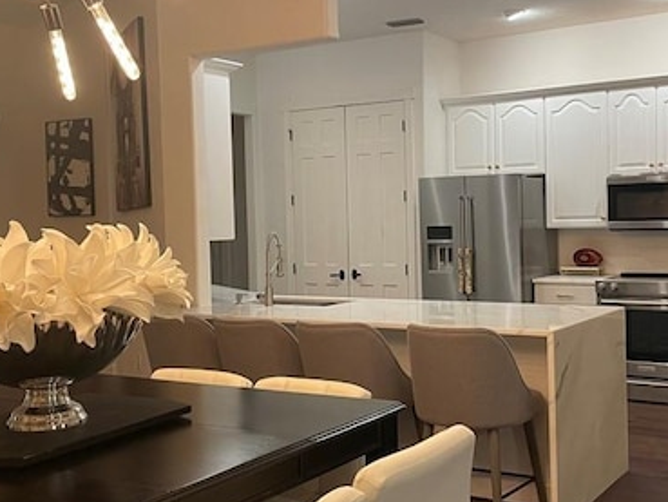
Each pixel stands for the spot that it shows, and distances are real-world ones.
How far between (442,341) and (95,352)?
184 centimetres

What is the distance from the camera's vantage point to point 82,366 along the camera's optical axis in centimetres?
200

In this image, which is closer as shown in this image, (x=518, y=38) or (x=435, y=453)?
(x=435, y=453)

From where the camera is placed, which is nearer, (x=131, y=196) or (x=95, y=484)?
(x=95, y=484)

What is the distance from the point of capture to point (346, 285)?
745cm

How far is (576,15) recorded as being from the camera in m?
6.47

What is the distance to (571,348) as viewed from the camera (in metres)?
3.71

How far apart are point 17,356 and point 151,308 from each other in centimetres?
30

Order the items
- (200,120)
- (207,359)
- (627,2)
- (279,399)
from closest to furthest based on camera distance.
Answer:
1. (279,399)
2. (207,359)
3. (200,120)
4. (627,2)

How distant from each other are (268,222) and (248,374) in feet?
12.7

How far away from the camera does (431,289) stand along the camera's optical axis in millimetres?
6912

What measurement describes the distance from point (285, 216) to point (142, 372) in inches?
103

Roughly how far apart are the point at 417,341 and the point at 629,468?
1.63 metres

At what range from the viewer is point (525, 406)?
3556mm

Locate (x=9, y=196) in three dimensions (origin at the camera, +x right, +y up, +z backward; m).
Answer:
(-2.32, 0.39, -6.45)

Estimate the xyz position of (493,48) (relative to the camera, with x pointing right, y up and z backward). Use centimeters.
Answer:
(133, 168, -723)

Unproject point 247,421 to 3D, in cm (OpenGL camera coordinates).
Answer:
(-22, -44, -226)

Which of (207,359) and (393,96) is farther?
(393,96)

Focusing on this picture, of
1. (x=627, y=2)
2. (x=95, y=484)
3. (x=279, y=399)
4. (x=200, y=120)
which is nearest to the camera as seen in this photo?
(x=95, y=484)

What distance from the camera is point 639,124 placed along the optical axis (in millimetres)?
6361

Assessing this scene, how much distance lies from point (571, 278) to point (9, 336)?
211 inches

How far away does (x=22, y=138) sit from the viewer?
645cm

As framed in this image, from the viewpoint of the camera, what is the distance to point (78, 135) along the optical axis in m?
6.12
